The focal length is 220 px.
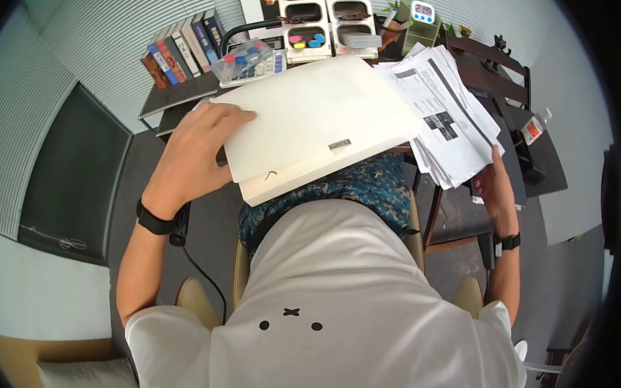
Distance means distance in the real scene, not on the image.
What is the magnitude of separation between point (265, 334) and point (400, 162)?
576mm

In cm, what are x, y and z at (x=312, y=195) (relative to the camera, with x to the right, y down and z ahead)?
(0.4, 0.4, 48.8)

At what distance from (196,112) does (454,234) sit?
1.314 m

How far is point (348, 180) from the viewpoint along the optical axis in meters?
0.551

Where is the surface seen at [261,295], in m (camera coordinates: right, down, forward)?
(-0.060, 0.128, 0.250)

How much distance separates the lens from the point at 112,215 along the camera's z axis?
4.012 ft

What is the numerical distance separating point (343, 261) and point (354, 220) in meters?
0.081

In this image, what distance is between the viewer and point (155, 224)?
23.2cm

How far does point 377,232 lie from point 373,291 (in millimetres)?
121

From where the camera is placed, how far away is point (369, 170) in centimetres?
57.7

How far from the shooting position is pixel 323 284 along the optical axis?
0.255m

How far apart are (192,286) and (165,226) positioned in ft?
0.440

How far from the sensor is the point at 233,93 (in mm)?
371

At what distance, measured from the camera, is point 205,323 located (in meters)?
0.281

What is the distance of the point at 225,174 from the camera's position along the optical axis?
27.5cm

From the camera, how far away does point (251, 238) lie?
0.500 m

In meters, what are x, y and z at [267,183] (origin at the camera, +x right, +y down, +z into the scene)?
(-0.062, -0.015, 0.309)
